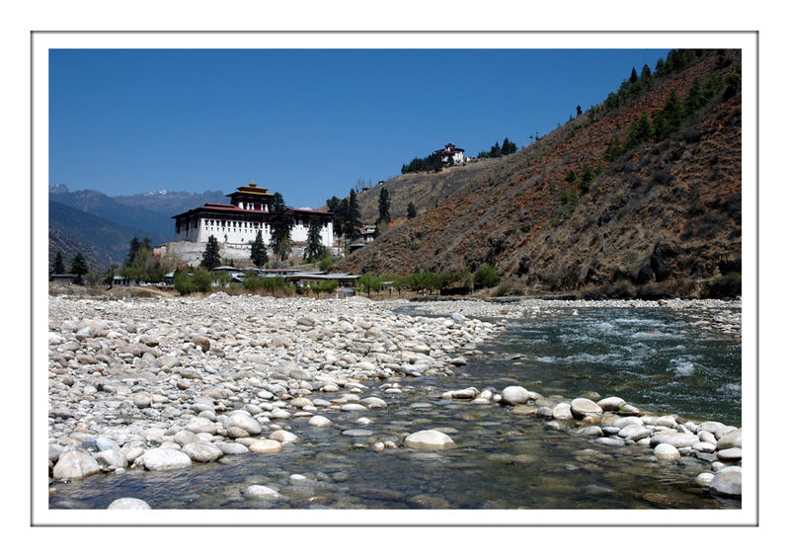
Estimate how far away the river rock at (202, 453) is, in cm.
498.8
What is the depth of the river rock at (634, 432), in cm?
577.7
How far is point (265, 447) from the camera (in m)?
5.34
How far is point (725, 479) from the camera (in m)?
4.16
